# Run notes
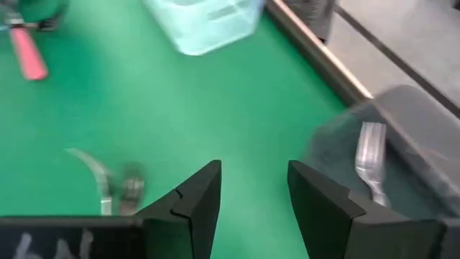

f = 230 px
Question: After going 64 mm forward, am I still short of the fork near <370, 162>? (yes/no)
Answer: yes

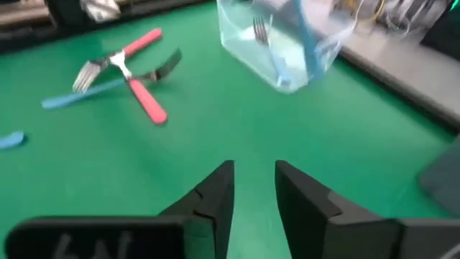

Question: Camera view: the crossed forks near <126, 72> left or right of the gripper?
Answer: left

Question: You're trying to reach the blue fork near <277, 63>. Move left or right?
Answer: right

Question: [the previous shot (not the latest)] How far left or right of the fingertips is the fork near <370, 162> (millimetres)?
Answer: 111 mm to the right

